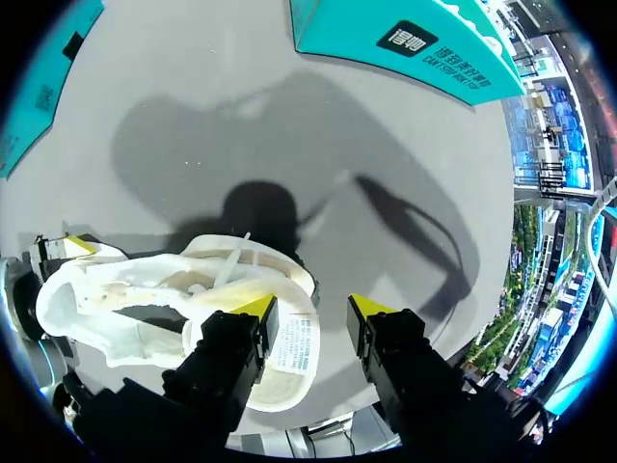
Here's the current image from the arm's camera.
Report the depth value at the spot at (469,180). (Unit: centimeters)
Approximately 28.5 centimeters.

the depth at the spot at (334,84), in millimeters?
Approximately 194 millimeters.

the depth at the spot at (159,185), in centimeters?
Approximately 15.8 centimeters.

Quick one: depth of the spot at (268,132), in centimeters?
Approximately 18.3 centimeters.

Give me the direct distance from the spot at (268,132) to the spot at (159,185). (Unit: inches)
Approximately 4.8 inches.

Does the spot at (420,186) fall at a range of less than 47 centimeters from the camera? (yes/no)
Yes.

